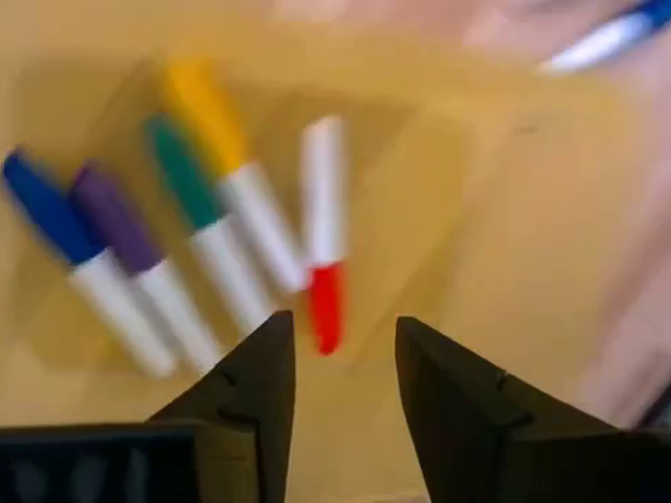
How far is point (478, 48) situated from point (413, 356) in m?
0.137

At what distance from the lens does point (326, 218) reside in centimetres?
17.0

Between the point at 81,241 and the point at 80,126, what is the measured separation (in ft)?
0.119

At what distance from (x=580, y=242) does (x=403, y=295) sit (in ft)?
0.310

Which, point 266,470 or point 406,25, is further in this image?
point 406,25

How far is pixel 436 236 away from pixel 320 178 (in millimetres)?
60

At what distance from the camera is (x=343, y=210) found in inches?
6.93

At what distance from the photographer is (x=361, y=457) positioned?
214 mm

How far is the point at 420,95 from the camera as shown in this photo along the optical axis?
17.4cm

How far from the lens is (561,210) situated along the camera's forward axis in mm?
212

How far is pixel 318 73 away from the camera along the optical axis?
0.159 m

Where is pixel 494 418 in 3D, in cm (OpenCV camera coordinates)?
(2.2, 2.3, 6.3)

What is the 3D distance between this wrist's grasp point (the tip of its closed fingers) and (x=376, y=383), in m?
0.104

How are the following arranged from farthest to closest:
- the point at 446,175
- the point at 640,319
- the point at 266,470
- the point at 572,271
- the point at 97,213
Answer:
the point at 640,319 > the point at 572,271 > the point at 446,175 > the point at 97,213 > the point at 266,470

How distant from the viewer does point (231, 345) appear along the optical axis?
175 millimetres

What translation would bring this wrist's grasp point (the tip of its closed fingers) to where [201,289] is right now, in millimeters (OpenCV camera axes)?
(-53, -6, 56)

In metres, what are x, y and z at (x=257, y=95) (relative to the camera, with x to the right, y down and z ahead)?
(-0.027, -0.053, 0.154)

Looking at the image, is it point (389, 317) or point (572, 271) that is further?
point (572, 271)

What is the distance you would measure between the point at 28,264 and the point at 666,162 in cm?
27.8

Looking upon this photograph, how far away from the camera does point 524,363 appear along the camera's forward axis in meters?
0.233

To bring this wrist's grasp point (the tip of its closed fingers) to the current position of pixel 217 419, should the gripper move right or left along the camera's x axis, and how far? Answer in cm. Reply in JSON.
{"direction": "left", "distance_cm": 1.9}

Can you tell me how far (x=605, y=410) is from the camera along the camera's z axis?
0.265 meters

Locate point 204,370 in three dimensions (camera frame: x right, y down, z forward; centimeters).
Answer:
(-5.0, 4.6, 16.9)

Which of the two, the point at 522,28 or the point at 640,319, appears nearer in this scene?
the point at 522,28

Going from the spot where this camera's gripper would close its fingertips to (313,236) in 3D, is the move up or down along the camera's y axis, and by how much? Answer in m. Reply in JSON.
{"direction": "up", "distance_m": 0.026}

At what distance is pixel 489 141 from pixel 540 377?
0.128 m

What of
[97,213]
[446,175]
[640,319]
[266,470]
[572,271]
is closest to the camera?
[266,470]
